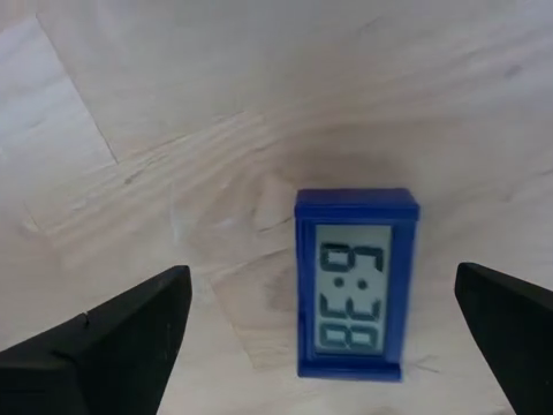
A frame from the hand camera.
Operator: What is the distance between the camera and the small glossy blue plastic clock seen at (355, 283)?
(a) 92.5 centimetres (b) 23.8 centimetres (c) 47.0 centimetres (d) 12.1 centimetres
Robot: d
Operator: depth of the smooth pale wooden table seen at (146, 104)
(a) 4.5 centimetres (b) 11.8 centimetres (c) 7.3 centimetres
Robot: b
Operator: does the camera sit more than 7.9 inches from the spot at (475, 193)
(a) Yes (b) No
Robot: b
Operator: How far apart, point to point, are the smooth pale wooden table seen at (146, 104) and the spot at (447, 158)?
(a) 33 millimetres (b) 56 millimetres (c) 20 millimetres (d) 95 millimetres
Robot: d
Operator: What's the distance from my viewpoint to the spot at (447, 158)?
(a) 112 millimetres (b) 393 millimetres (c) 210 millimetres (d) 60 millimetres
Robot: a
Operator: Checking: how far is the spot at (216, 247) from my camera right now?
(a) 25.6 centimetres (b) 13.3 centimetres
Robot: b
